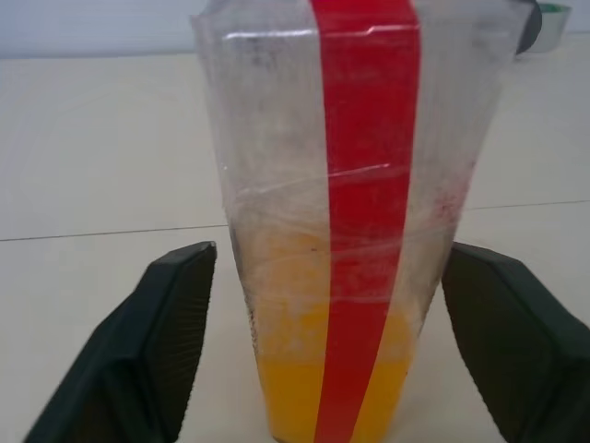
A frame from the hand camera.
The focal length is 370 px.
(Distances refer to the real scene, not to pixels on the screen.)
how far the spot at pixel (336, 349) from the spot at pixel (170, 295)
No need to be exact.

It comes to 4 cm.

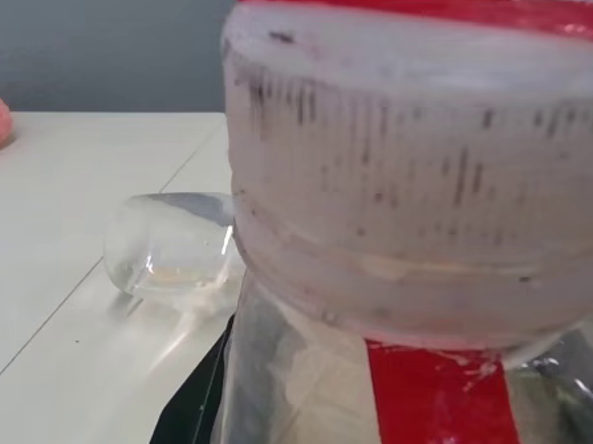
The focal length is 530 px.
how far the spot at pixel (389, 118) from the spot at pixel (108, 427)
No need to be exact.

It comes to 23 cm.

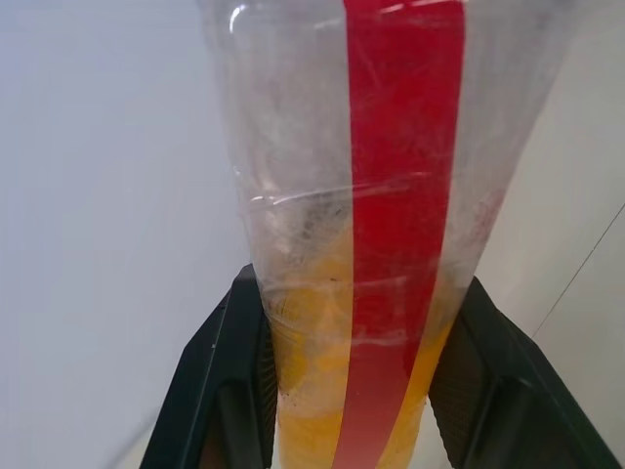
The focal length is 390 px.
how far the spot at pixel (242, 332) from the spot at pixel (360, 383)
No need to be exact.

It comes to 2 cm.

